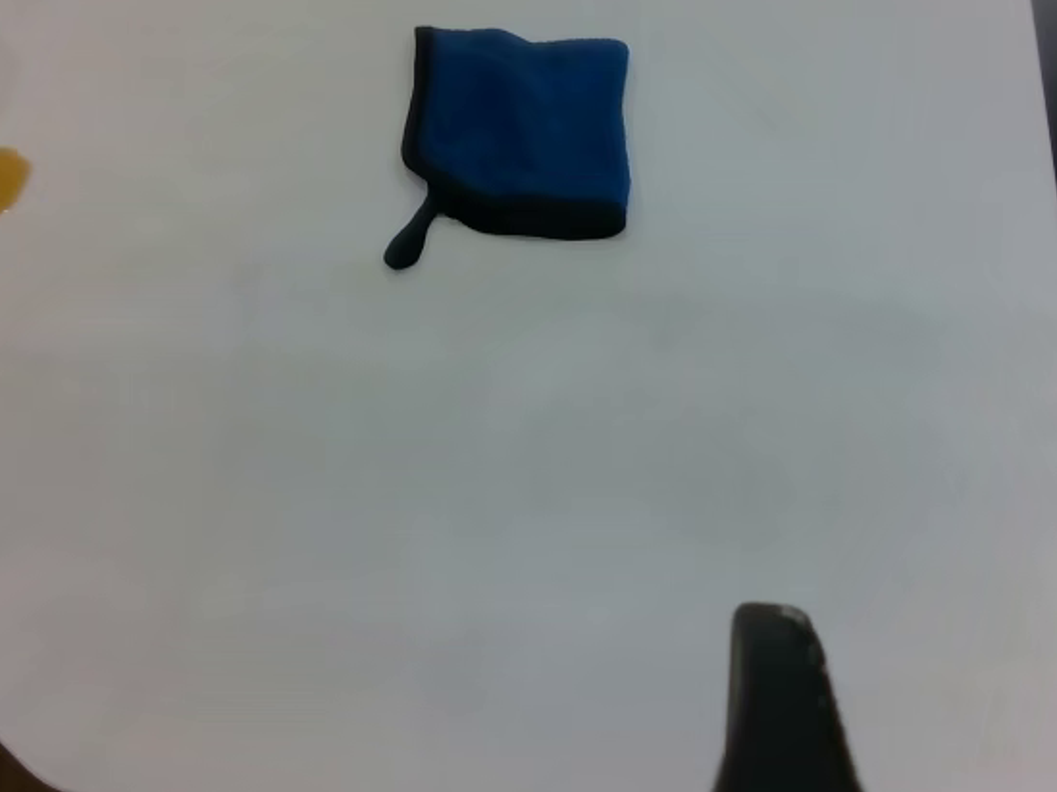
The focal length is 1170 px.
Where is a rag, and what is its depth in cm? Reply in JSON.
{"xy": [520, 132], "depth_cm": 58.0}
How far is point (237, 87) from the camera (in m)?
0.61
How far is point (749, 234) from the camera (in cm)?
56.6
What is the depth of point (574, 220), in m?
0.56
